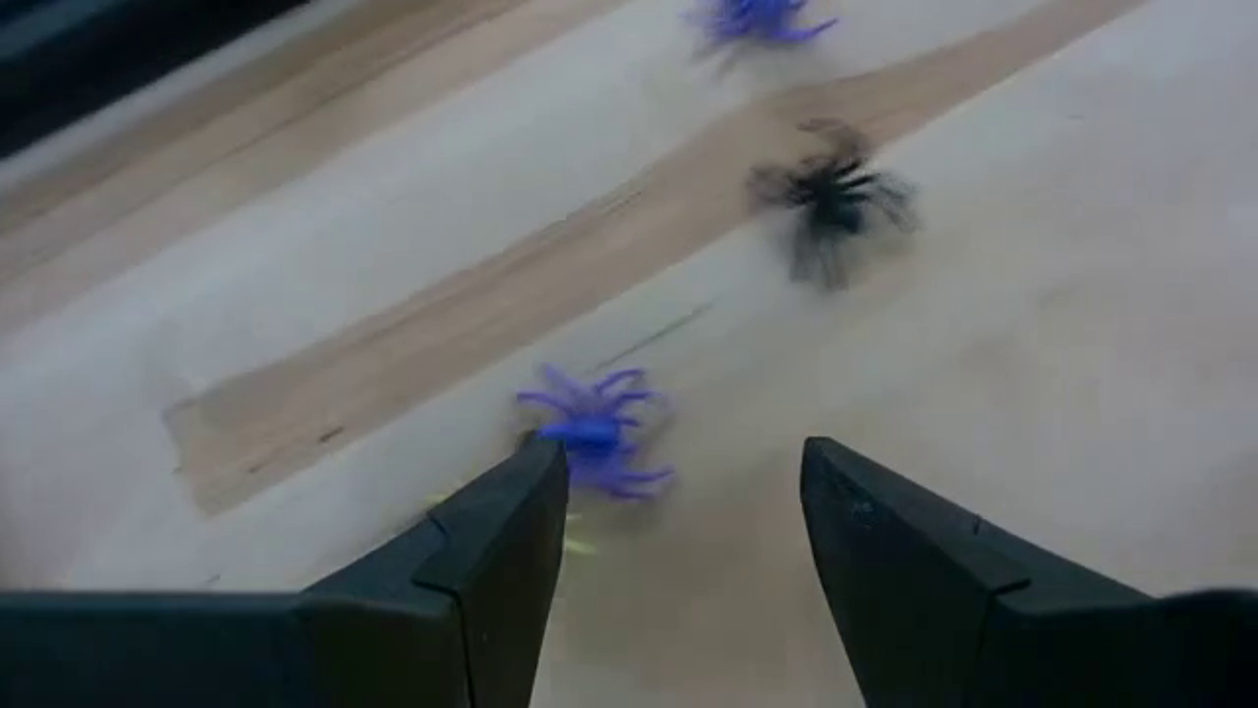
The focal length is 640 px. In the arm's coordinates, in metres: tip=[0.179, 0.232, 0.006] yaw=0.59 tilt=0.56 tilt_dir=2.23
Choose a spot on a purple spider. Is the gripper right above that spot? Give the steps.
Purple spider: at (596, 425)
Where the gripper would land: (689, 473)
Gap right in the image ≈ -0.018 m
Gap up in the image ≈ 0.009 m
Image right, in the arm's axes = (cos(yaw), sin(yaw)) = (cos(0.59), sin(0.59)) = (0.831, 0.556)
Image up, in the arm's axes = (-sin(yaw), cos(yaw)) = (-0.556, 0.831)
Move = gap right × image right + gap up × image up = -0.018 × (0.831, 0.556) + 0.009 × (-0.556, 0.831) = (-0.020, -0.003) m
Target = tip + move = (0.179, 0.232) + (-0.020, -0.003) = (0.159, 0.229) m
Length of the move = √((-0.020)² + (-0.003)²) = 0.02022 m
Lined up (within 0.02 m)? 0.02022 ≥ 0.02, so no
